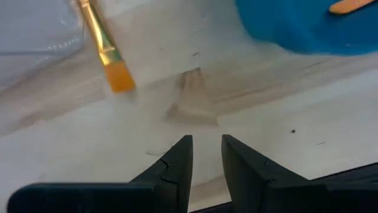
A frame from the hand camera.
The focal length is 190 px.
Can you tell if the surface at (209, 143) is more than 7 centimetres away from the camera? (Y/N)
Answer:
Y.
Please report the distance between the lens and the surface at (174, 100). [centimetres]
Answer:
12.2 centimetres.
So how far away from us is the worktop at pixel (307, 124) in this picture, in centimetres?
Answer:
12.2 centimetres.
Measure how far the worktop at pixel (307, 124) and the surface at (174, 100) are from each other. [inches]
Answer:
3.4 inches.
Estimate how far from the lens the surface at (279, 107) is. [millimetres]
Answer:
120 millimetres.
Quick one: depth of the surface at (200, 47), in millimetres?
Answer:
113 millimetres.
